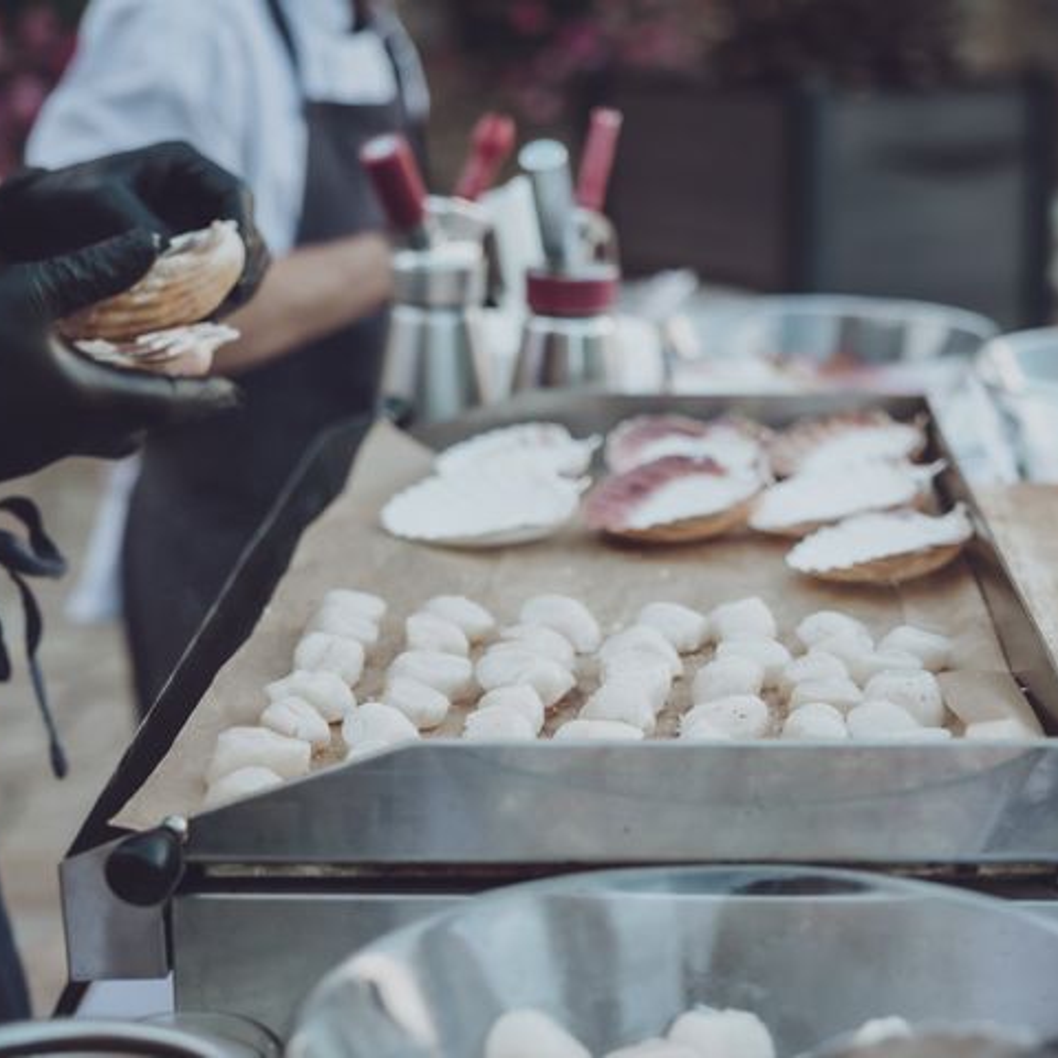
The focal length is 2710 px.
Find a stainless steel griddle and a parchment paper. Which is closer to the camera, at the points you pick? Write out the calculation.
Stainless steel griddle: at (547, 799), depth ≈ 125.7 cm
Parchment paper: at (530, 576), depth ≈ 169.6 cm
Compare the depths: 125.7 < 169.6
Closer to the camera: stainless steel griddle
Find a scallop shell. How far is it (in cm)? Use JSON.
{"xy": [483, 508], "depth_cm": 174.4}
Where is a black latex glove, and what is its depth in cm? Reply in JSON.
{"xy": [124, 206], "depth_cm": 162.4}
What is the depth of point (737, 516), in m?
1.736
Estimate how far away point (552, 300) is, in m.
1.939
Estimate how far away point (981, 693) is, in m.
1.433
